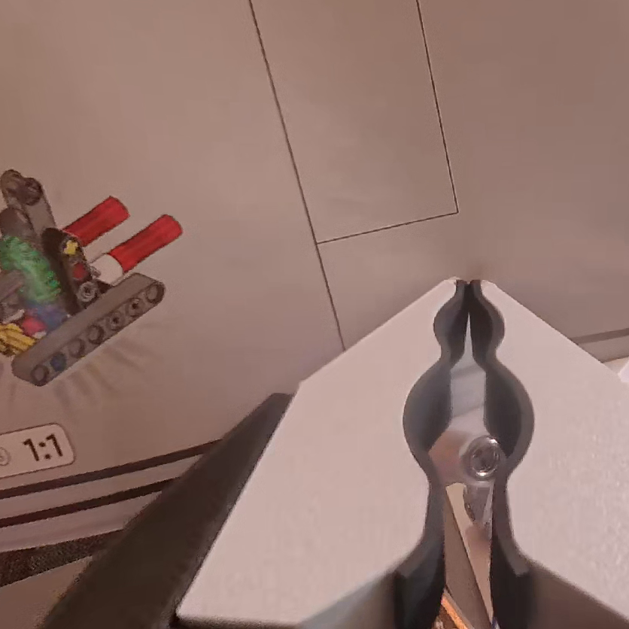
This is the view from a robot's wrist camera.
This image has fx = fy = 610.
<question>With the spot at (71, 475) as zero, what's the depth of the spot at (494, 597) in inches?</question>
<answer>4.0</answer>
<question>In this picture, how far from the camera is the spot at (532, 377) in inches?</question>
<answer>3.7</answer>
<question>For the spot at (34, 445) and the spot at (553, 219), whose distance to the camera is larger?</question>
<answer>spot at (34, 445)</answer>
<question>Verify: the spot at (490, 332) has smaller depth from the camera than the spot at (208, 381).</question>
<answer>Yes</answer>
<question>Can you estimate how far the spot at (208, 381) is from the spot at (553, 219) in inches?</question>
<answer>3.5</answer>
<question>Work out how far the spot at (490, 332) is from the spot at (71, 475). [inches]</question>
<answer>4.1</answer>
